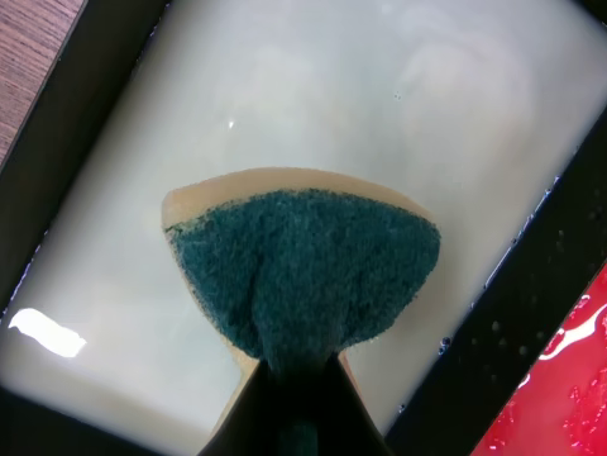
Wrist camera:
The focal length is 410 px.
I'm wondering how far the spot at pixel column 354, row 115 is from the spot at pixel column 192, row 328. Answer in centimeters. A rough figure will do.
I get 11 cm.
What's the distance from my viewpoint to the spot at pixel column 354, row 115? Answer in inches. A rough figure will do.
The spot at pixel column 354, row 115 sits about 6 in away.
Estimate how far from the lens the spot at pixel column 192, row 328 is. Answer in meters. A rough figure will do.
I'd say 0.17 m.
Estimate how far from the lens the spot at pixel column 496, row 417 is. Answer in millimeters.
Close to 153 mm.
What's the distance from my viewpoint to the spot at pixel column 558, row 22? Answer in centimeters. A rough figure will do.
17 cm or so.
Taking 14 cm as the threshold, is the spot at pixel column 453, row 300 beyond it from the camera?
yes
